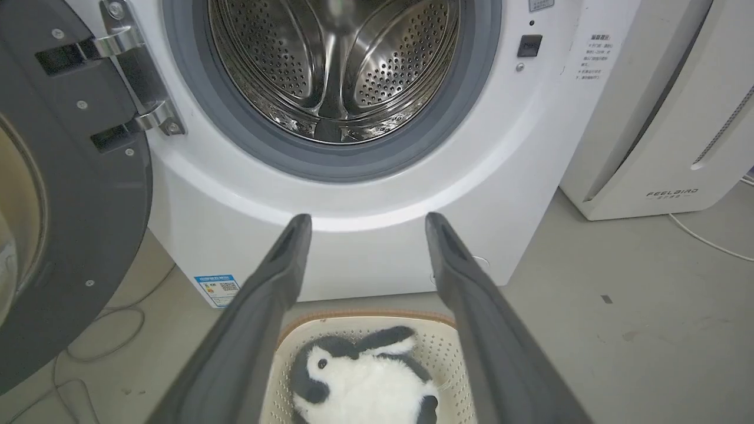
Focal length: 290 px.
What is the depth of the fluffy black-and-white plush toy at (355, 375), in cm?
41.7
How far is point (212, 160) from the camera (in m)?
0.374
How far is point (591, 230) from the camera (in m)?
0.733
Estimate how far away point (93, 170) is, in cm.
26.9
